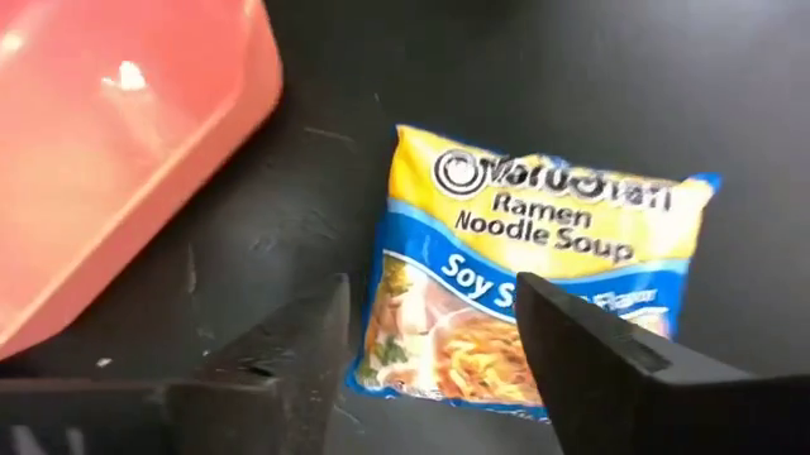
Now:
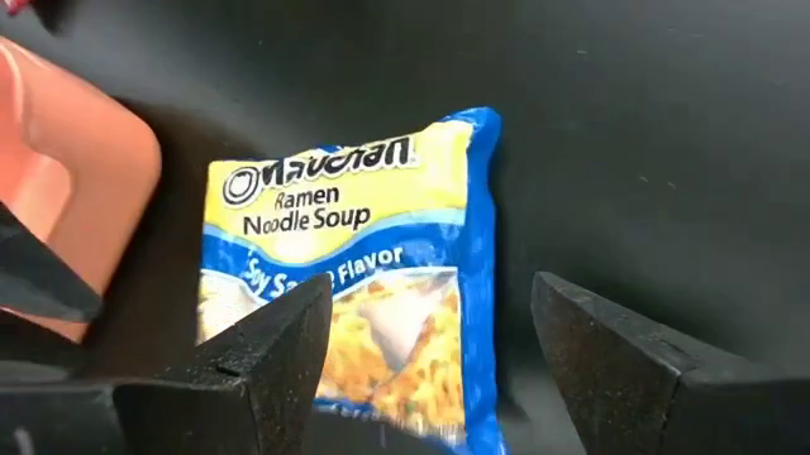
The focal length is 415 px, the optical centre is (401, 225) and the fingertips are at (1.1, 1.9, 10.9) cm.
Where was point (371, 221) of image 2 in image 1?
[636, 260]
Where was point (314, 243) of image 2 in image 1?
[552, 261]
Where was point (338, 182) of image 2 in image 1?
[591, 209]
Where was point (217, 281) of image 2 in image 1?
[411, 270]
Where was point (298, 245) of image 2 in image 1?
[528, 258]
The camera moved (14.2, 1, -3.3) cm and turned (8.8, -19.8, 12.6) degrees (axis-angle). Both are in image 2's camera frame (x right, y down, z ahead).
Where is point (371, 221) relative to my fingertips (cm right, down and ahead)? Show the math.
Same point in image 1: (636, 260)
Lens distortion: small
Without the rotation = (636, 260) rotated by (-8.8, 19.8, -12.6) degrees = (902, 257)
Disparity in x = 902 − 371 = 531 px
Pixels from centre = 902 − 401 = 501 px
Depth = (focal length × move right − pixels from centre × move ahead) / disparity = (415 × 14.2 − 501 × (-3.3)) / 531 = (5893 − (-1653.3)) / 531 = 7546.3 / 531 = 14.2 cm
Right of the camera = (x − centre x) × depth / focal length = (371 − 401) × 14.2 / 415 = -1.0 cm
Down from the camera = (y − centre y) × depth / focal length = (221 − 225) × 14.2 / 415 = -0.1 cm
From the fingertips = (right, down, depth) − fingertips = (-1.0, -0.1, 14.2) − (1.1, 1.9, 10.9) = (-2.1, -2.0, 3.3) cm
Would closing now pinch that exact spot? no
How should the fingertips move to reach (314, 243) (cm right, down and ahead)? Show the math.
Same point in image 1: (552, 261)
Lens distortion: small
Without the rotation = (552, 261) rotated by (-8.8, 19.8, -12.6) degrees = (766, 281)
Disparity in x = 766 − 314 = 452 px
Pixels from centre = 766 − 401 = 365 px
Depth = (focal length × move right − pixels from centre × move ahead) / disparity = (415 × 14.2 − 365 × (-3.3)) / 452 = (5893 − (-1204.5)) / 452 = 7097.5 / 452 = 15.7 cm
Right of the camera = (x − centre x) × depth / focal length = (314 − 401) × 15.7 / 415 = -3.3 cm
Down from the camera = (y − centre y) × depth / focal length = (243 − 225) × 15.7 / 415 = 0.7 cm
From the fingertips = (right, down, depth) − fingertips = (-3.3, 0.7, 15.7) − (1.1, 1.9, 10.9) = (-4.4, -1.2, 4.8) cm
Would closing now pinch that exact spot? no
